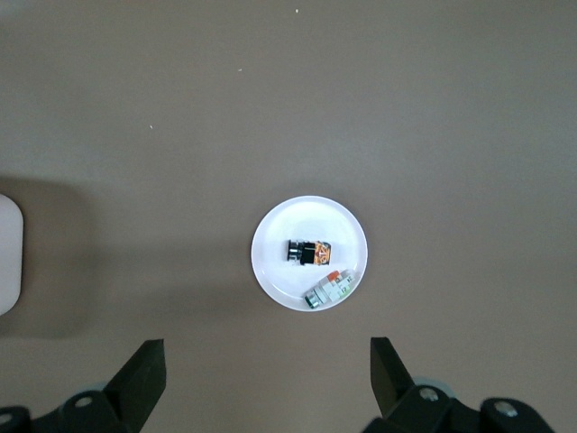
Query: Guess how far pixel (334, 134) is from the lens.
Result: 560mm
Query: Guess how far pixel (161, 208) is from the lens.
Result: 560mm
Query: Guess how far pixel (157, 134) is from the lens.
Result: 553mm
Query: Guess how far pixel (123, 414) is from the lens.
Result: 114mm
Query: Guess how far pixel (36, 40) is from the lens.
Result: 539mm
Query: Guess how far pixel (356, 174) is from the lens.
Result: 565mm
